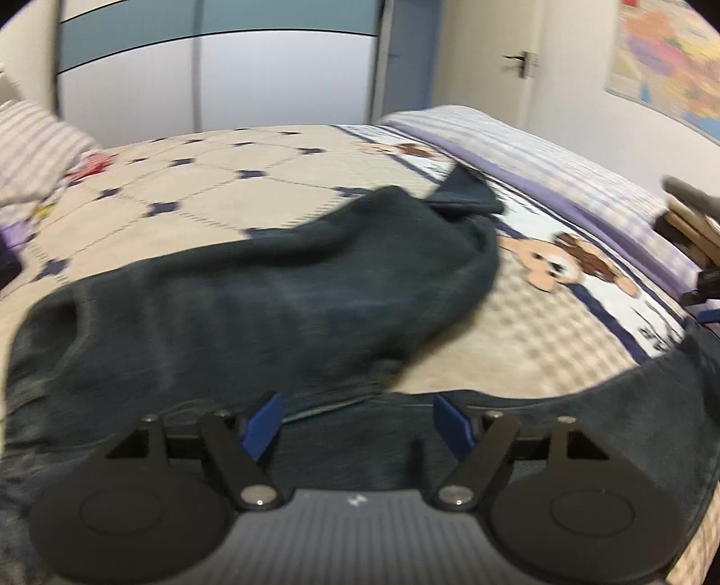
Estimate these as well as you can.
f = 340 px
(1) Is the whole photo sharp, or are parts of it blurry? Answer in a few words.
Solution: Parts of it are blurry
(2) Depth of the bed @ 518,333 from the viewer?
Solution: Roughly 11.4 in
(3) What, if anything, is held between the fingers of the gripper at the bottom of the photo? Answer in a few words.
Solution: Nothing appears to be held
(4) Is point 527,106 in front of the jeans @ 270,306, as seen from the camera? Answer yes or no.
Solution: No
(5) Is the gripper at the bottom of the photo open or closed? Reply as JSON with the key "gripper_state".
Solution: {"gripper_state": "open"}
